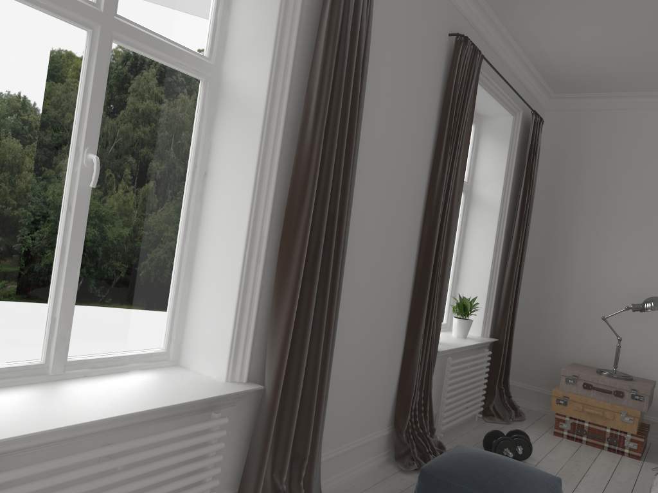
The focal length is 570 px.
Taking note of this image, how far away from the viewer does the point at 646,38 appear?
3963mm

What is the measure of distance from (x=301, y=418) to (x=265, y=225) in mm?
860

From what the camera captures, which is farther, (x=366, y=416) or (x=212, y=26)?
(x=366, y=416)

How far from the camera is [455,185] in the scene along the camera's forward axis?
376 centimetres

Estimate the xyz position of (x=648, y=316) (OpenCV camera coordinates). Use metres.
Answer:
(2.79, 0.62, 4.98)

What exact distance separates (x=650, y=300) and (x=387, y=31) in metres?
3.11

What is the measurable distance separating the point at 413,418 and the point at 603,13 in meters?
2.89

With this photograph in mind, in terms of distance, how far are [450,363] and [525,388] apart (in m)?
1.86

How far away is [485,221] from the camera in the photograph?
16.4 ft

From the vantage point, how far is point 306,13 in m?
2.40

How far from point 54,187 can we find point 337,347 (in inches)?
61.5

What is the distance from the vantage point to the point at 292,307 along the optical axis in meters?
2.31

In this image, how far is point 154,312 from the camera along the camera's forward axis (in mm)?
2383

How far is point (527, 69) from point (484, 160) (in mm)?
825

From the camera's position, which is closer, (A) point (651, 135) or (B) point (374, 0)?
(B) point (374, 0)

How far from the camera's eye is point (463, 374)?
459 centimetres

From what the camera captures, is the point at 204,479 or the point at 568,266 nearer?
the point at 204,479

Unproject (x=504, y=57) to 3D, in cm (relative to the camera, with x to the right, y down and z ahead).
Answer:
(135, -146, 440)

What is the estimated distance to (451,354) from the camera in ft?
14.0

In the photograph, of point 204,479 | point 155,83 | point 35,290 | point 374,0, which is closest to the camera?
point 35,290

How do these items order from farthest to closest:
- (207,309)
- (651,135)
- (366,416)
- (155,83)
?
1. (651,135)
2. (366,416)
3. (207,309)
4. (155,83)

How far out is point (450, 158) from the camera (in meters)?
3.66

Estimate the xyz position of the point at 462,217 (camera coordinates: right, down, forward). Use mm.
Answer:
(1184, -254, 5060)
